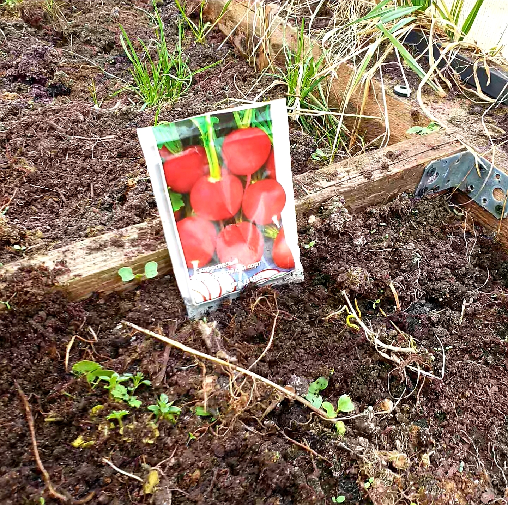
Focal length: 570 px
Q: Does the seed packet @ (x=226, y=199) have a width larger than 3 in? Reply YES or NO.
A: YES
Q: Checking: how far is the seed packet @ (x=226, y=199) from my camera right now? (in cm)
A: 39.1 cm
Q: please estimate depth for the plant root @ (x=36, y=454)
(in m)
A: 0.330 m
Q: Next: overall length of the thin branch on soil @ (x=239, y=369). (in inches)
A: 7.0 in
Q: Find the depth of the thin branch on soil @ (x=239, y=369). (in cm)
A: 36.9 cm
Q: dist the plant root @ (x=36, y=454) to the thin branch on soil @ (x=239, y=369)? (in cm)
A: 12.8 cm
